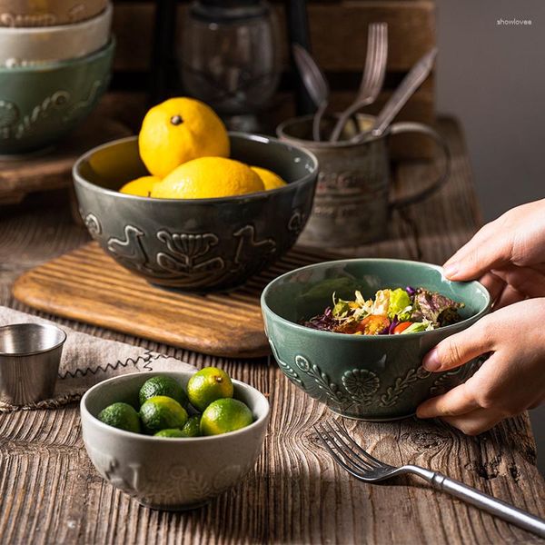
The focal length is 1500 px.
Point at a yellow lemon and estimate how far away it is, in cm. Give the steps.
Location: (208, 180)
Endpoints: (153, 186), (257, 175)
Size in the image = √((257 - 153)² + (186 - 175)²) = 105 px
Real size ≈ 7.7 cm
Distance from the camera = focal length · real size / size in the image = 1500 · 7.7 / 105 = 110.0 cm
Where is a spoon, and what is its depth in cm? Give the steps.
Location: (312, 84)
Endpoints: (298, 44), (319, 140)
Size in the image = √((319 - 298)² + (140 - 44)²) = 98 px
Real size ≈ 9.0 cm
Distance from the camera = focal length · real size / size in the image = 1500 · 9.0 / 98 = 137.8 cm
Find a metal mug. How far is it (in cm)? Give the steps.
Location: (355, 181)
Endpoints: (299, 239), (419, 123)
Size in the image = √((419 - 299)² + (239 - 123)²) = 167 px
Real size ≈ 14.3 cm
Distance from the camera = focal length · real size / size in the image = 1500 · 14.3 / 167 = 128.4 cm
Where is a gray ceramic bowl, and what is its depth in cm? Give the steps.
Location: (195, 222)
Endpoints: (83, 217), (308, 215)
Size in the image = √((308 - 83)² + (217 - 215)²) = 225 px
Real size ≈ 16.9 cm
Distance from the camera = focal length · real size / size in the image = 1500 · 16.9 / 225 = 112.7 cm
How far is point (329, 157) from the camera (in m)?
1.252
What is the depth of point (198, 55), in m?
1.410
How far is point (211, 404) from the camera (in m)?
0.916
